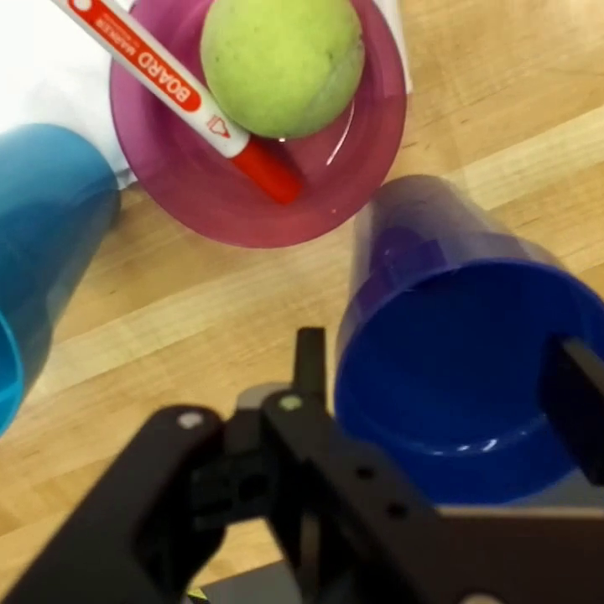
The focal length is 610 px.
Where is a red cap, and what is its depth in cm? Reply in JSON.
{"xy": [270, 171], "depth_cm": 27.6}
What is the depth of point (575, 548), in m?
0.089
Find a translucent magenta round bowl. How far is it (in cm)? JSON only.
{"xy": [212, 205], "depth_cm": 27.9}
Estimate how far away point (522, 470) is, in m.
0.205
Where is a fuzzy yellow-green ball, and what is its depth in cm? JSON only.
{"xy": [282, 67], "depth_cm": 22.0}
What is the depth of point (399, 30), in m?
0.273
